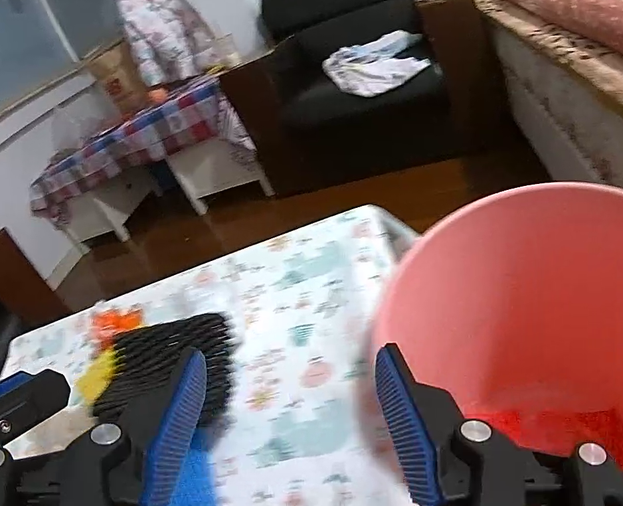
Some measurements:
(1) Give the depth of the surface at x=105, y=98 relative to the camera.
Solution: 241.9 centimetres
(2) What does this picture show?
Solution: It shows a gripper with blue ribbed fingers above a table that holds a pink container and a black textured item, with a furnished room behind.
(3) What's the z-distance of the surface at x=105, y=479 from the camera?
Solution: 6.0 centimetres
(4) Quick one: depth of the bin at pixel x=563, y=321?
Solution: 30.4 centimetres
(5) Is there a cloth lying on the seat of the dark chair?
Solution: Yes, a light-coloured one.
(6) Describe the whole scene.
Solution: A gripper with two blue ribbed fingers is held over a table with a white patterned cover, where a large pink container stands on the right and a black textured item lies on the left among orange, yellow and blue things. Behind the table is a room with a brown wooden floor, a dark armchair with a light cloth on its seat, and a white piece of furniture under a checked cloth.
